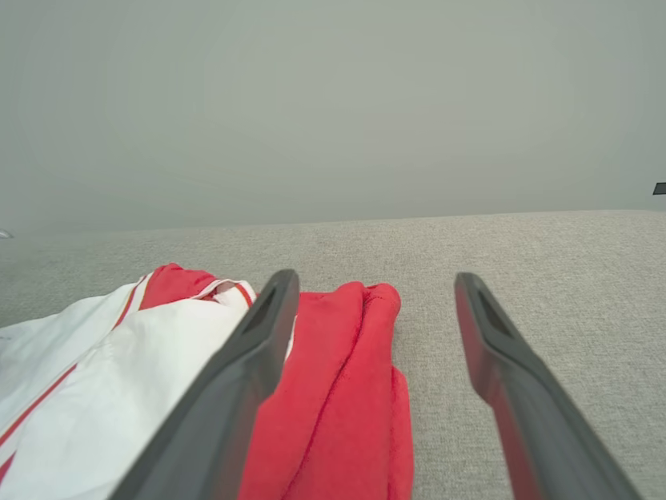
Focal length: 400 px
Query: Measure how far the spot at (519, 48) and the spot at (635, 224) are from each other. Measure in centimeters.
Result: 27.5 centimeters.
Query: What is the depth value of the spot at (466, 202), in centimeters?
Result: 61.0 centimeters.
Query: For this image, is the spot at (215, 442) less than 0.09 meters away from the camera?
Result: Yep.
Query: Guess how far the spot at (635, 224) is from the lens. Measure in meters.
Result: 0.347 meters.
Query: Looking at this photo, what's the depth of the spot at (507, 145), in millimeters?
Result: 552 millimeters.
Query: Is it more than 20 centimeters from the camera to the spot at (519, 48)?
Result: Yep.
